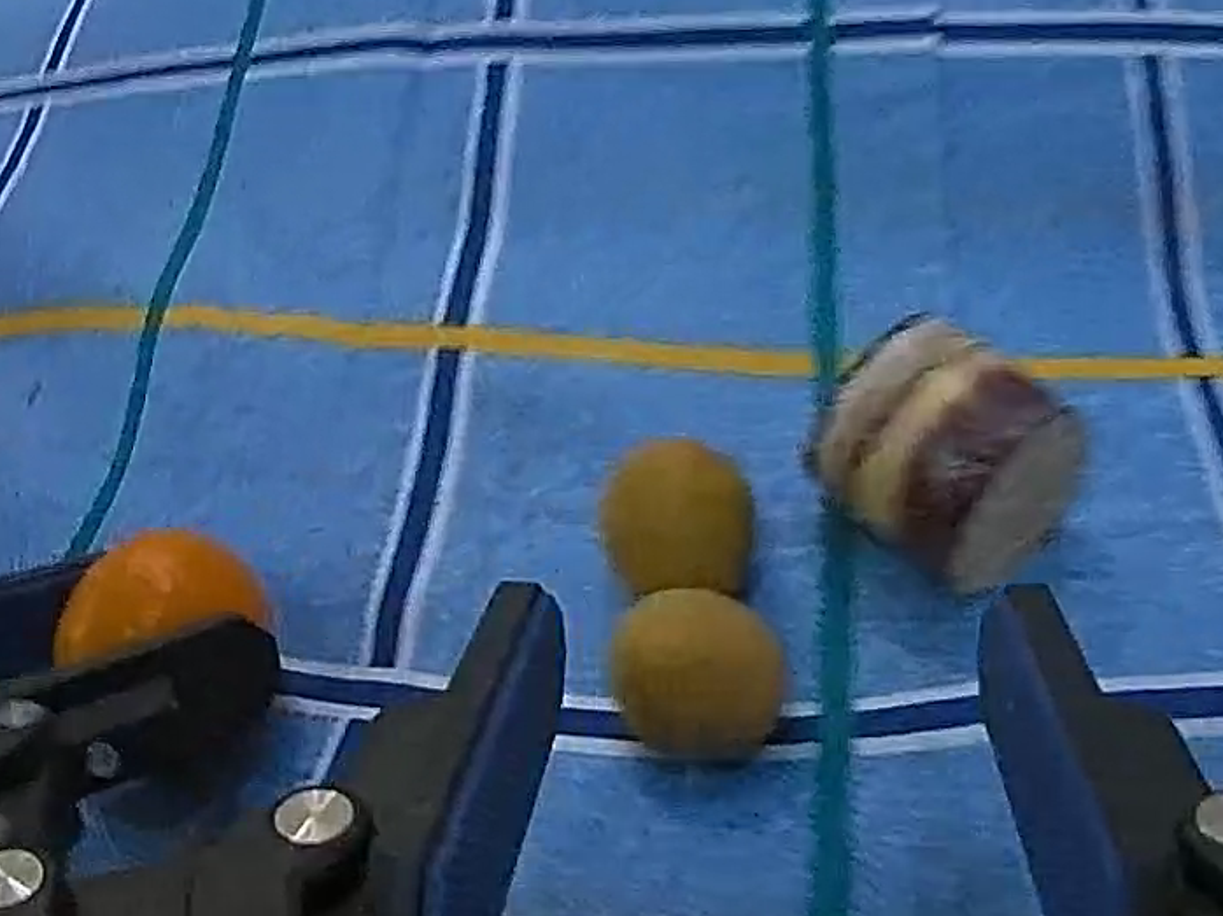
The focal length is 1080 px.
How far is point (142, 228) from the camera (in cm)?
23.9
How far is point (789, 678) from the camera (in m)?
0.163
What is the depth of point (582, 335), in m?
0.217
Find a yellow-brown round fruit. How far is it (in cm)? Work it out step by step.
Location: (698, 671)
Opposite edges: (610, 675), (785, 675)
Size in the image = 785 − 610 = 175 px
Physical size ≈ 2.5 cm
Depth = focal length × physical size ÷ size in the image = 1080 × 2.5 ÷ 175 = 15.4 cm
